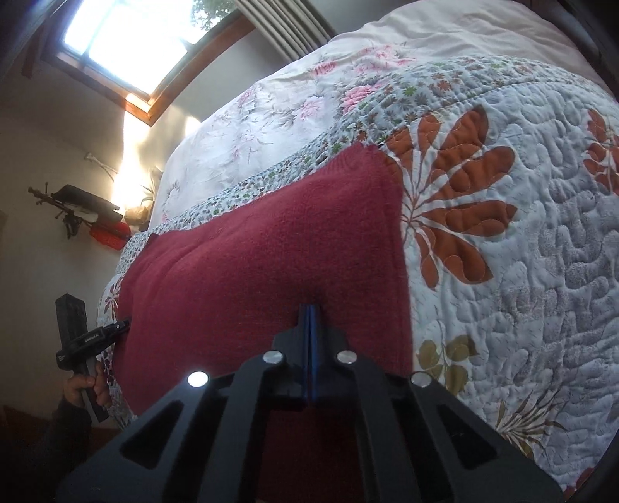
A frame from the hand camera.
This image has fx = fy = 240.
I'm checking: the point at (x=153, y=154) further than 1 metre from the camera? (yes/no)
Yes.
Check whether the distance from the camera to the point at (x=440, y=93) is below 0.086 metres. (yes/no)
No.
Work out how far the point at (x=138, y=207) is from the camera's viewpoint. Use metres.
That's 2.16 metres.
